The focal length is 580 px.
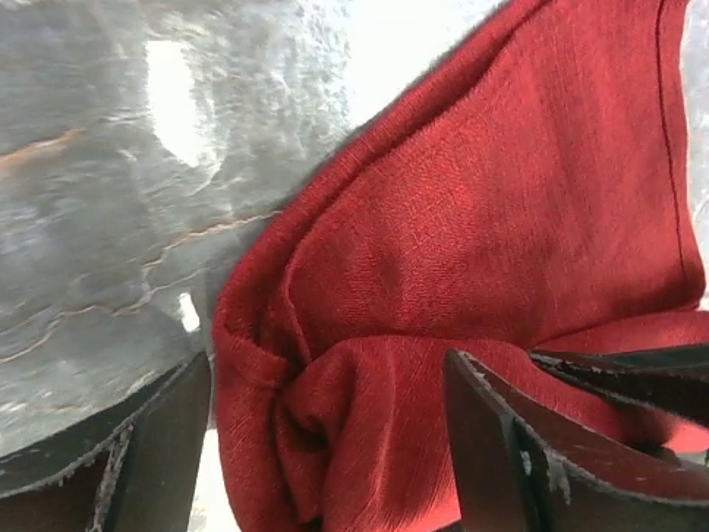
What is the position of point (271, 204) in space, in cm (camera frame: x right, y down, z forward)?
(-2.2, -1.6, 15.0)

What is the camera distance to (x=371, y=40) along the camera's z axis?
0.150 metres

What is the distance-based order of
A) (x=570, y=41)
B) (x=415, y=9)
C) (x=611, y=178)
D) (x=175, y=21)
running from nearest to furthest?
(x=175, y=21)
(x=415, y=9)
(x=570, y=41)
(x=611, y=178)

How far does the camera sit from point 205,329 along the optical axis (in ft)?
0.498

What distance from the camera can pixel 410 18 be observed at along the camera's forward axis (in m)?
0.154

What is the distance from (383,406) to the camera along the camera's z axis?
0.506ft

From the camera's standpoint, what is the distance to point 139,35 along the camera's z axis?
0.388 ft

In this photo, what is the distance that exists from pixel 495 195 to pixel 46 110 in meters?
0.137

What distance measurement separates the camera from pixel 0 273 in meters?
0.118

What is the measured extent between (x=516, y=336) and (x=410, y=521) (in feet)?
0.340

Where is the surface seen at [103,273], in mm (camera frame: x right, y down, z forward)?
(-58, 2, 131)

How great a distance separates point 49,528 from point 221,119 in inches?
3.79

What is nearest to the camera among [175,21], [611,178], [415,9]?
[175,21]

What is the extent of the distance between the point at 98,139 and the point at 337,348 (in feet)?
0.269

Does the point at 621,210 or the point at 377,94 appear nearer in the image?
the point at 377,94

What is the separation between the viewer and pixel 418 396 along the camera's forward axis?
0.164 meters

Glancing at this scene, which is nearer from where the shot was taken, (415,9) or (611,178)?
(415,9)

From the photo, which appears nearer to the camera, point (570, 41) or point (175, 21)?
point (175, 21)

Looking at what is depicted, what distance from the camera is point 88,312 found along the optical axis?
13.2cm

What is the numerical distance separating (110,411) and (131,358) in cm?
4.4

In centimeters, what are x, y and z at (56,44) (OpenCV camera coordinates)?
(-5.8, -4.3, 11.0)

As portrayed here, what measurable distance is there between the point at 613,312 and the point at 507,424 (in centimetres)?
19.0

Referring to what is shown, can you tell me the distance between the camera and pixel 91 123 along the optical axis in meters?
0.119
